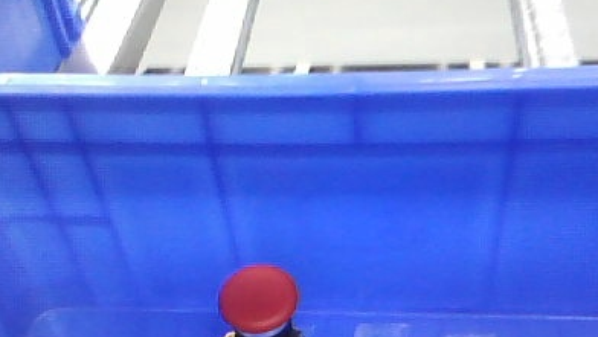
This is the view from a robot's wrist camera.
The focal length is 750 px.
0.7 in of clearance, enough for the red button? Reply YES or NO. NO.
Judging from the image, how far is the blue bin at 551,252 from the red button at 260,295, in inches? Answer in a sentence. The estimated distance from the red button at 260,295 to the blue bin at 551,252 is 5.7 in.
